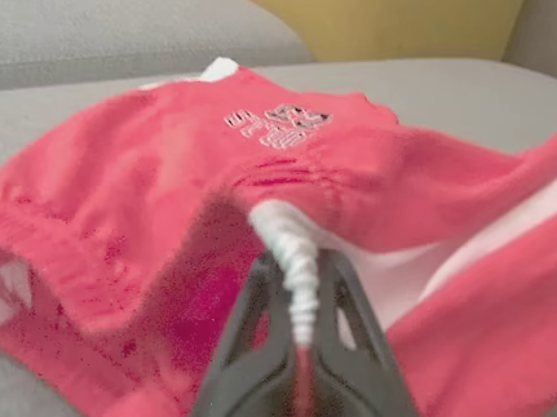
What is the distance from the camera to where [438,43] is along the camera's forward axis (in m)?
0.83

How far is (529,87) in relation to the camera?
0.63 m

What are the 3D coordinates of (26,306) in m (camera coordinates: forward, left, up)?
(0.205, 0.081, -0.032)

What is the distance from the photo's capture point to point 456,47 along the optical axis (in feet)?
2.83

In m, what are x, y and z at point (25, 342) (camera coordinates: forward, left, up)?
(0.202, 0.081, -0.043)

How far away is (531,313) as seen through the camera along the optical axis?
169 millimetres

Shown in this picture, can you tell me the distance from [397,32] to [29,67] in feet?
1.45

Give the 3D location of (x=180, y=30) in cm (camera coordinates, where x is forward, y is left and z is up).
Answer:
(67.3, 10.3, 18.8)

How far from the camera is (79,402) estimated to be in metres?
0.19

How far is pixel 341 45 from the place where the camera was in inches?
32.17

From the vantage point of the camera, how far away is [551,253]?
177 millimetres

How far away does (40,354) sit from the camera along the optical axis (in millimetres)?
199

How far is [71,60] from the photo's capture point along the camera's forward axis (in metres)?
0.59
